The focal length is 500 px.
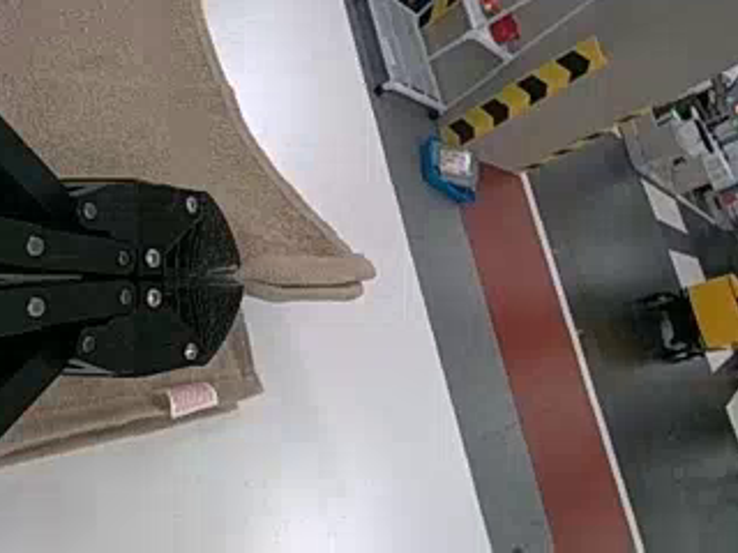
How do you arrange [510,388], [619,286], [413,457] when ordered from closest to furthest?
[413,457] → [510,388] → [619,286]

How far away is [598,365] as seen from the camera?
3.020m

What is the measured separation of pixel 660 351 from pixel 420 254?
331.7cm

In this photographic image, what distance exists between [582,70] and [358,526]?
6.848 ft

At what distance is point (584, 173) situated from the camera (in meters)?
4.183

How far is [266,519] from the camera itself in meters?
0.325

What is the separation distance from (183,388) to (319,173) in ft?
0.766

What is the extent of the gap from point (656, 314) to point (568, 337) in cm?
226.7

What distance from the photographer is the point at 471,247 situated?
233.1 cm

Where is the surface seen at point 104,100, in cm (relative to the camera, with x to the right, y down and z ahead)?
(-16.1, -10.8, 31.7)

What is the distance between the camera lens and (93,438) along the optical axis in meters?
0.273

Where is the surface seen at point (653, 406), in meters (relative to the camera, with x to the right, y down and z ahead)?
(2.135, 0.979, 3.580)

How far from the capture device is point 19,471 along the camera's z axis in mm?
251

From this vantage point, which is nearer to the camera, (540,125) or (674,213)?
(540,125)

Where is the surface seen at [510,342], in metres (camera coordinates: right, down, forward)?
(0.670, 0.310, 2.314)

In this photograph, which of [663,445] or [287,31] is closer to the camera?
[287,31]

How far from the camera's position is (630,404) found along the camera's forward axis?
3236 millimetres

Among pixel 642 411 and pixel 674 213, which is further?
pixel 674 213

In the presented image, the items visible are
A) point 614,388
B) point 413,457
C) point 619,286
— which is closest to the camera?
point 413,457

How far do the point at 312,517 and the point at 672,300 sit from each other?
4637mm

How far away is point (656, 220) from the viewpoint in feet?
19.479

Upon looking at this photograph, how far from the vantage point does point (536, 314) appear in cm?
260.8

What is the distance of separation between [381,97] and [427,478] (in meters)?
1.970
